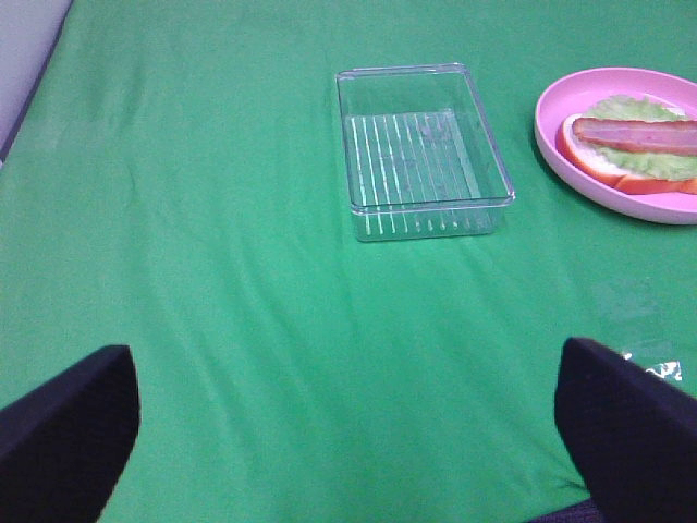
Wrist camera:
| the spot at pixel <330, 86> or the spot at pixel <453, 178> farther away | spot at pixel <330, 86> |
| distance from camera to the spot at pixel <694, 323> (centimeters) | 41.5 |
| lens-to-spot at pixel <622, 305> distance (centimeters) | 42.5 |
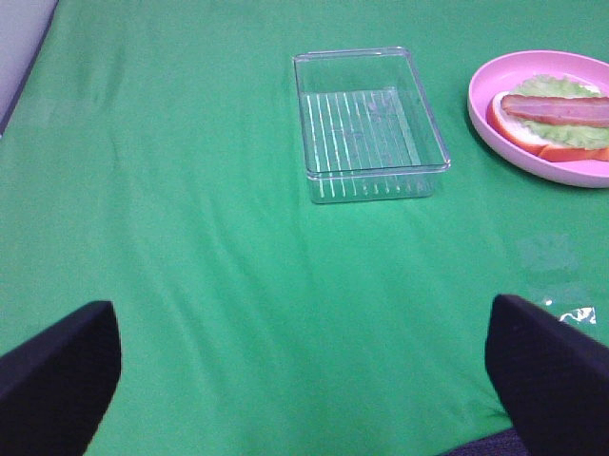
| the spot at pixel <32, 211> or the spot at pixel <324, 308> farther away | spot at pixel <32, 211> |
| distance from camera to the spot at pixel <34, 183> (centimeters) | 48.1 |
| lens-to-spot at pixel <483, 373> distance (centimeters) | 36.1 |
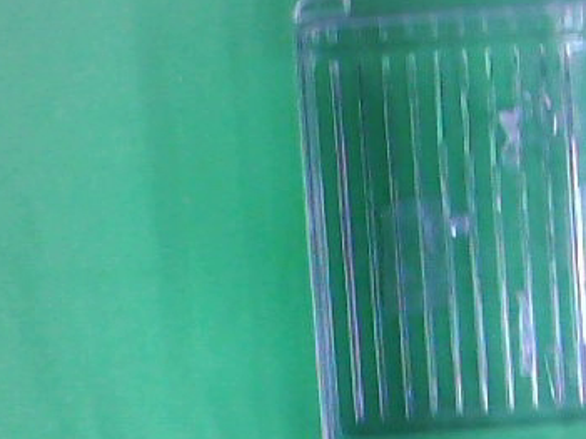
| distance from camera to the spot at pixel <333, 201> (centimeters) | 35.2 |
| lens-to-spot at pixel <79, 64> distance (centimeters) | 34.8 |
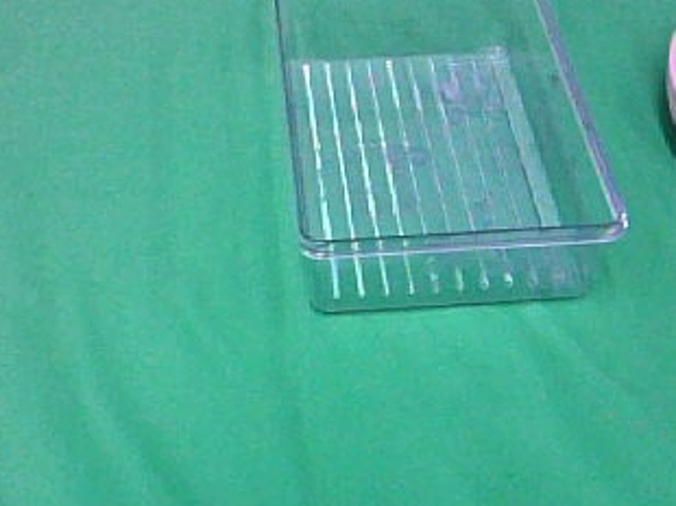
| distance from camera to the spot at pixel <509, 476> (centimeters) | 41.3 |
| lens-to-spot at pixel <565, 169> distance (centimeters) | 49.9 |
